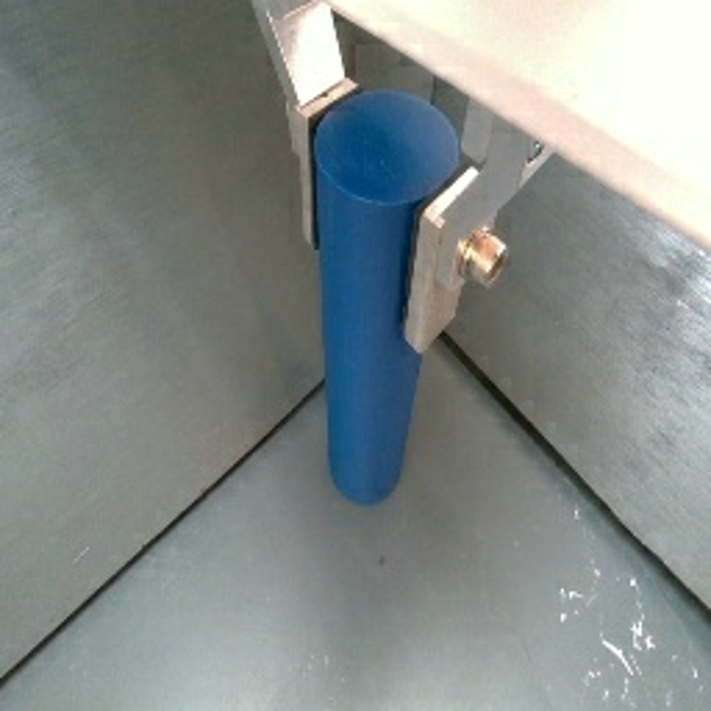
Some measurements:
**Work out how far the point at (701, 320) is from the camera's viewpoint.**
20.5 cm

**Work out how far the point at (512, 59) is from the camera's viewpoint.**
7.1 cm

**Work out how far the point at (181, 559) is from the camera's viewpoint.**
21.6 cm

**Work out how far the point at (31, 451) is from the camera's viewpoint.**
18.5 cm

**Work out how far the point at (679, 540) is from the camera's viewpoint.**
20.5 cm

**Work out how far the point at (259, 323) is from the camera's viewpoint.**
23.3 cm

